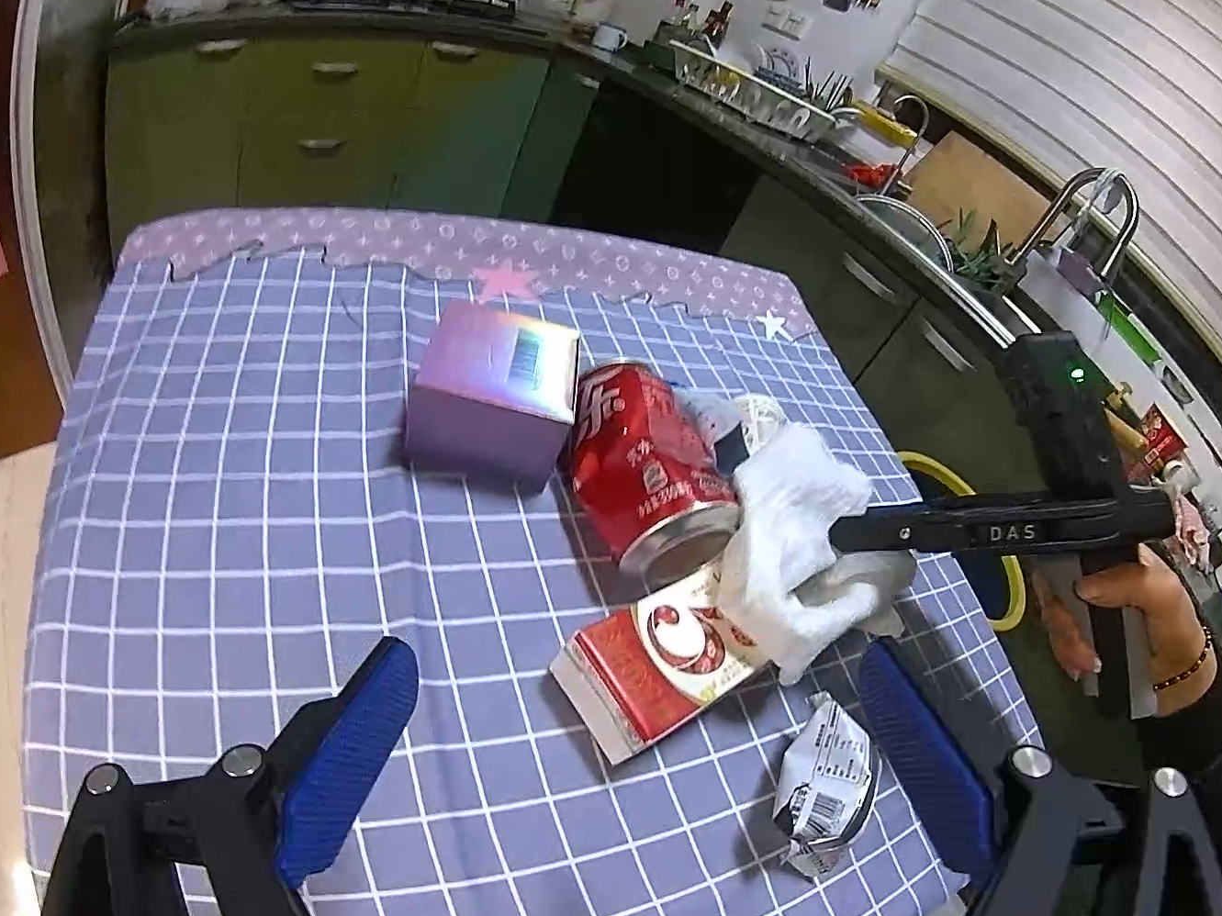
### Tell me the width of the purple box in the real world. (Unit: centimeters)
About 7.7 centimeters.

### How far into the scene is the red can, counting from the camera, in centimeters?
It's 24.7 centimeters away.

